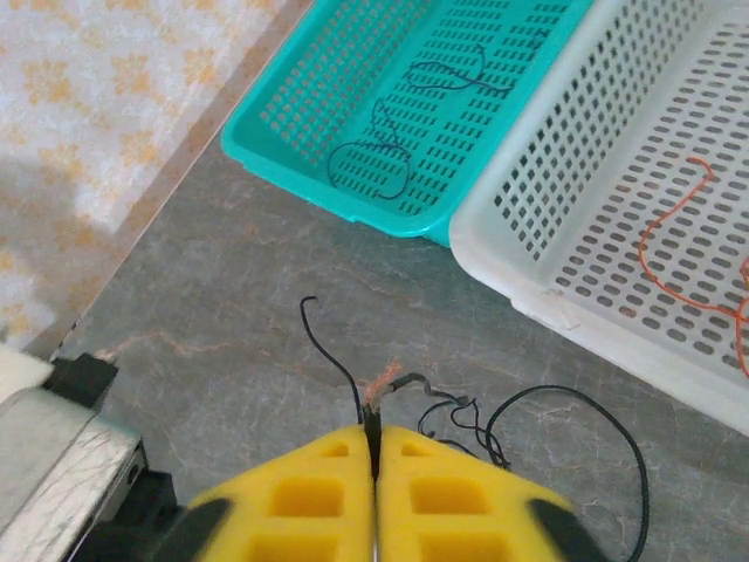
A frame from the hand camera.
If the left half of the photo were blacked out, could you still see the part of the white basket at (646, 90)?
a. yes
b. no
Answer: a.
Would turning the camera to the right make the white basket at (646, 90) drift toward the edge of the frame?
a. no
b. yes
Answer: a.
